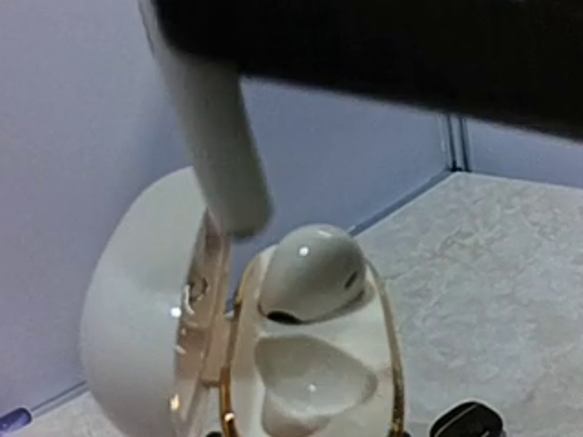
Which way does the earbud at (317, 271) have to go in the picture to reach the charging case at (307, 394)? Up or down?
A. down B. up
A.
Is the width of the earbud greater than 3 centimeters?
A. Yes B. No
B.
